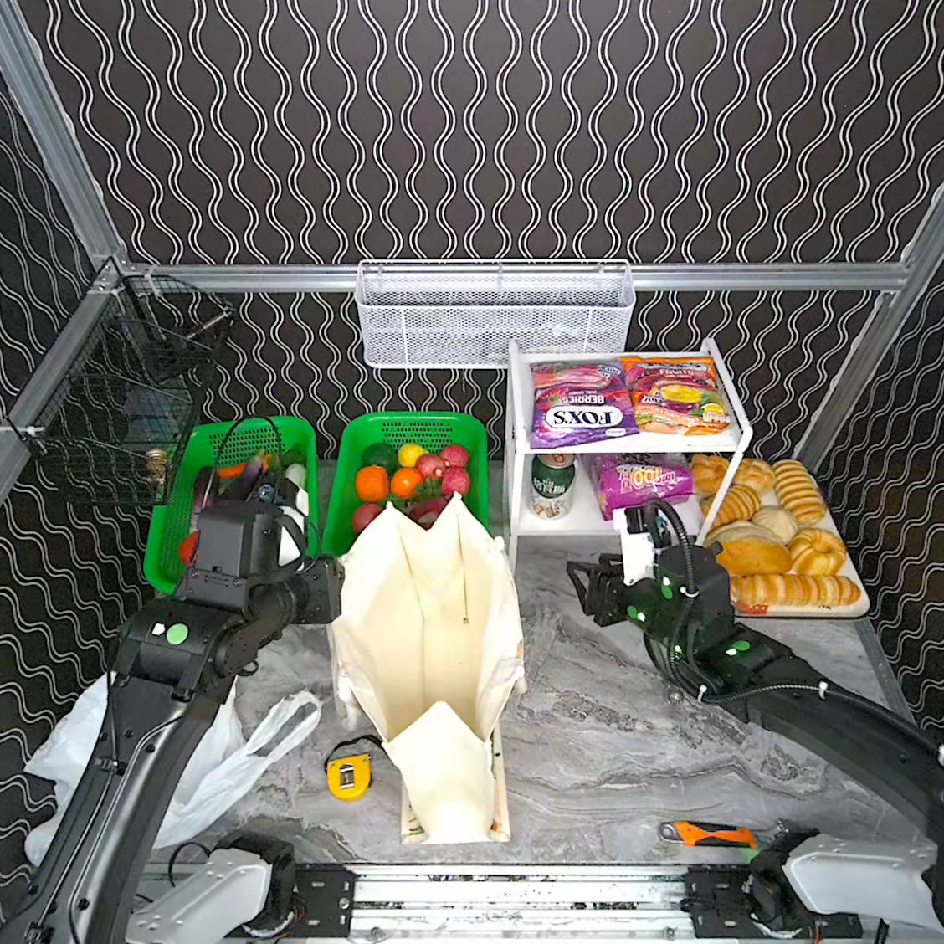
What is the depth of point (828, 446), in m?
1.190
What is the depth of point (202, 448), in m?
1.150
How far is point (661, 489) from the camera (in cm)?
89.4
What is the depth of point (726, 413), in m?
0.793
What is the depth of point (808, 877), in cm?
62.0
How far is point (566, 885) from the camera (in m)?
0.785
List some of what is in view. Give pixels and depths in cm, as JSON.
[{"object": "green drink can", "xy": [551, 476], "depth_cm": 86.3}, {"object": "purple Fox's candy bag", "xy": [569, 402], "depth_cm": 79.4}, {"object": "cream canvas tote bag", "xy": [424, 629], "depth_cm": 98.9}, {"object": "orange snack bag", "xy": [684, 397], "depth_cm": 79.6}, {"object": "metal base rail", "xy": [314, 903], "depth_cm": 75.4}, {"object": "white wire basket", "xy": [404, 314], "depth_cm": 86.6}]
